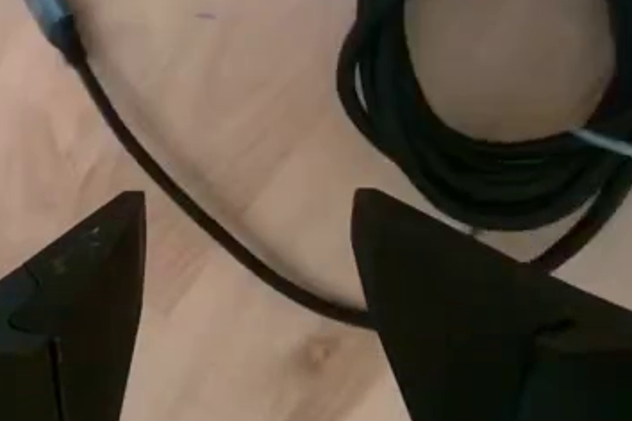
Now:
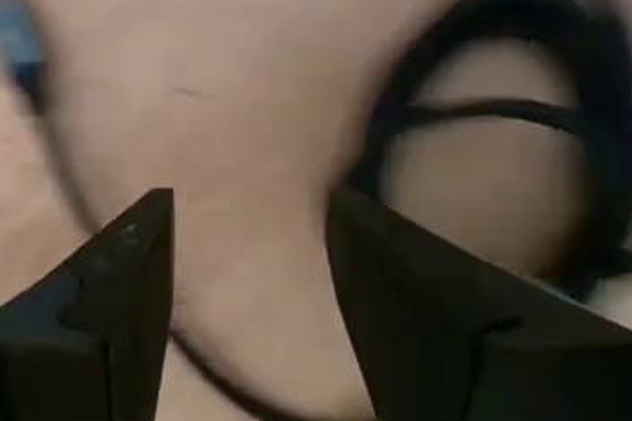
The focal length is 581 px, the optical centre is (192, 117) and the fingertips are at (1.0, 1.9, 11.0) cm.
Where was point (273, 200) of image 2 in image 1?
[301, 97]
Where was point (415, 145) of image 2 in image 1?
[426, 3]
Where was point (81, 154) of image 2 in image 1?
[121, 94]
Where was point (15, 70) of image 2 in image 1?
[49, 31]
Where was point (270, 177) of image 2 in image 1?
[294, 77]
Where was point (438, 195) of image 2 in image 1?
[460, 51]
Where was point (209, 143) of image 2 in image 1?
[233, 58]
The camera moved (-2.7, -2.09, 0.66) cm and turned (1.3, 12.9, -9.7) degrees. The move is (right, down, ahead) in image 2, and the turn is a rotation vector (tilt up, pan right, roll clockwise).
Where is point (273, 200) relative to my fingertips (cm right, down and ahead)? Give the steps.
Same point in image 1: (301, 97)
Lens distortion: small
With the camera's turn undone = (301, 97) rotated by (-1.3, -12.9, 9.7) degrees = (170, 118)
Disparity in x = 170 − 273 = -103 px
Pixels from centre = 170 − 192 = -22 px
Depth = (focal length × move right − pixels from centre × move ahead) / disparity = (581 × (-2.7) − (-22) × 0.66) / (-103) = (-1568.7 − (-14.52)) / (-103) = -1554.18 / (-103) = 15.1 cm
Right of the camera = (x − centre x) × depth / focal length = (273 − 192) × 15.1 / 581 = 2.1 cm
Down from the camera = (y − centre y) × depth / focal length = (200 − 117) × 15.1 / 581 = 2.2 cm
From the fingertips = (right, down, depth) − fingertips = (2.1, 2.2, 15.1) − (1.0, 1.9, 11.0) = (1.1, 0.3, 4.1) cm
Is that point where the fingertips would close? no
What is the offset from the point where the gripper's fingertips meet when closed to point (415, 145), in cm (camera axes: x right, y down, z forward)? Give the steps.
Same point in image 1: (426, 3)
Lens distortion: small
With the camera's turn undone = (426, 3) rotated by (-1.3, -12.9, 9.7) degrees = (298, 51)
Disparity in x = 298 − 415 = -117 px
Pixels from centre = 298 − 192 = 106 px
Depth = (focal length × move right − pixels from centre × move ahead) / disparity = (581 × (-2.7) − 106 × 0.66) / (-117) = (-1568.7 − 69.96) / (-117) = -1638.66 / (-117) = 14.0 cm
Right of the camera = (x − centre x) × depth / focal length = (415 − 192) × 14.0 / 581 = 5.4 cm
Down from the camera = (y − centre y) × depth / focal length = (145 − 117) × 14.0 / 581 = 0.7 cm
From the fingertips = (right, down, depth) − fingertips = (5.4, 0.7, 14.0) − (1.0, 1.9, 11.0) = (4.4, -1.2, 3.0) cm
Is that point where the fingertips would close? no
